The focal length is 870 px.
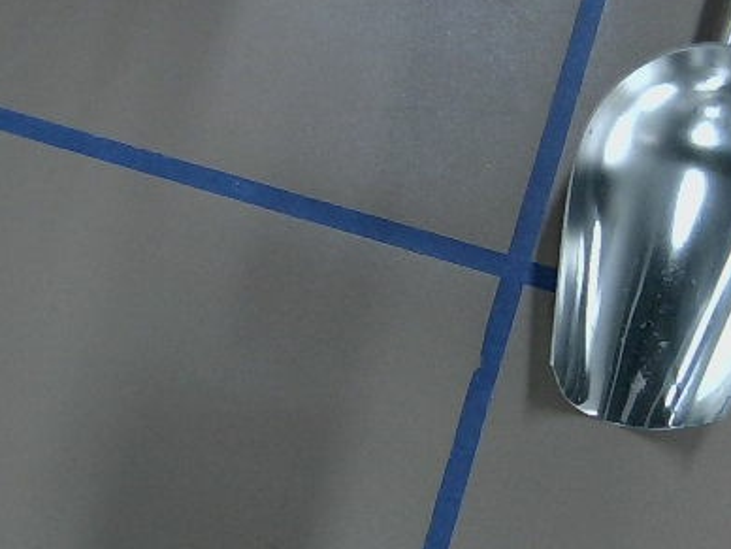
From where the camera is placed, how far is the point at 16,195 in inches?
14.49

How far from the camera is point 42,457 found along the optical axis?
1.153 ft

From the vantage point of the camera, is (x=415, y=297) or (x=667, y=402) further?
(x=415, y=297)

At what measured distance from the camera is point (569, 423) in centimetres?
35.8

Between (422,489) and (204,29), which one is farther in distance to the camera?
(204,29)

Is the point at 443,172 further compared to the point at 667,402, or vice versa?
the point at 443,172

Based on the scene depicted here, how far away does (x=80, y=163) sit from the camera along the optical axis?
0.371 metres

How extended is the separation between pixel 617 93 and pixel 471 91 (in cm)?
6.4

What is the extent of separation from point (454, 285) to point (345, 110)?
0.291ft

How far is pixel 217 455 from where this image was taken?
35.3 cm

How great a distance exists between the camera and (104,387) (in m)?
0.356

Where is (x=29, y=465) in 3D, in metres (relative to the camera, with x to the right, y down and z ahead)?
(-0.139, 0.079, 0.351)

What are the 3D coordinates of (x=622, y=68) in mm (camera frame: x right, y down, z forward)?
(109, -88, 382)

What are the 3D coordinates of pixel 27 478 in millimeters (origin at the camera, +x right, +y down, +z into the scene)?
(-140, 84, 350)

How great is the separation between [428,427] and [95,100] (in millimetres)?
200

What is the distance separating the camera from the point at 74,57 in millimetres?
378

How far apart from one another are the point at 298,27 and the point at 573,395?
0.636ft

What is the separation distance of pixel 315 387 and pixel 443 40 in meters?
0.159

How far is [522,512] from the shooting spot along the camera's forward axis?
0.352m

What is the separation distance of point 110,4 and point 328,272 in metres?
0.155

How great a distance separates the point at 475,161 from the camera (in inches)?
14.73
